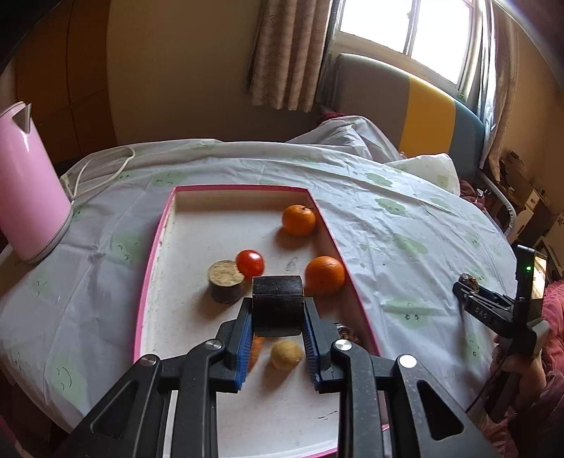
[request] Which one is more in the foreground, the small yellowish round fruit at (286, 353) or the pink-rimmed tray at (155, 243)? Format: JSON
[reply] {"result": "small yellowish round fruit"}
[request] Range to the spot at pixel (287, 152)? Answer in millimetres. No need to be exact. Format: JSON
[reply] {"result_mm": 415}
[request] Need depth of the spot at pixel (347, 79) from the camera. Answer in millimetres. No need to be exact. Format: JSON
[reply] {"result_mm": 753}
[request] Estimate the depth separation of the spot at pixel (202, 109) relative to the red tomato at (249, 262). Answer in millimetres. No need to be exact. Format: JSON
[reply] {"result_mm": 860}
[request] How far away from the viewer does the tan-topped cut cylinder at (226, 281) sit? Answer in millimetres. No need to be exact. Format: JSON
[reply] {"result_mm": 182}
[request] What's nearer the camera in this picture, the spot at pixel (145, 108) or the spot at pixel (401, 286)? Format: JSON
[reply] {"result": "spot at pixel (401, 286)"}
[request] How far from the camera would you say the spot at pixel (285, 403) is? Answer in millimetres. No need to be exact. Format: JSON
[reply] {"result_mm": 138}
